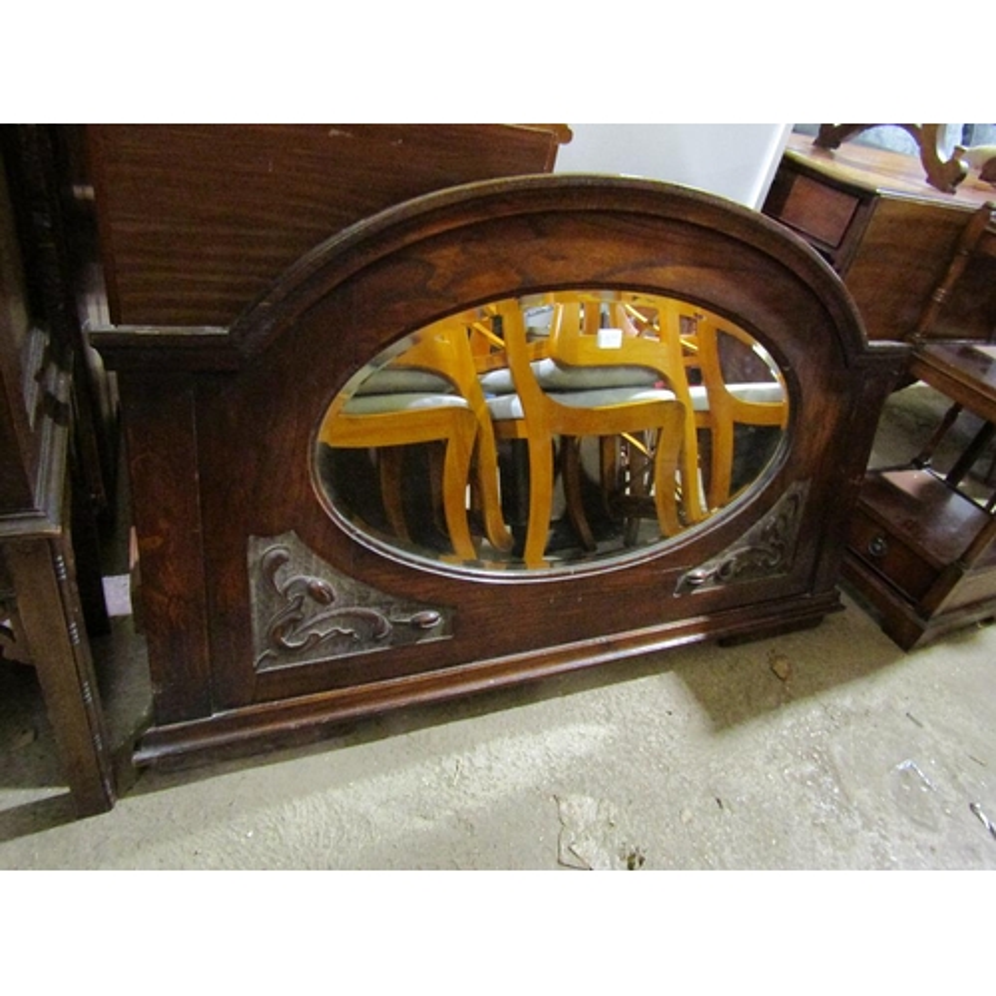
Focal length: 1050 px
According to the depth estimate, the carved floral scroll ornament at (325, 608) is 1.52 meters from the camera.
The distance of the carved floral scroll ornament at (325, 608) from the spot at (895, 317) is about 1.21 meters.
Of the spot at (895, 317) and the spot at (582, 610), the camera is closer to the spot at (582, 610).
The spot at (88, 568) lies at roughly 1.69 meters from the camera.
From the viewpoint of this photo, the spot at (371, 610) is 1.55 meters away.
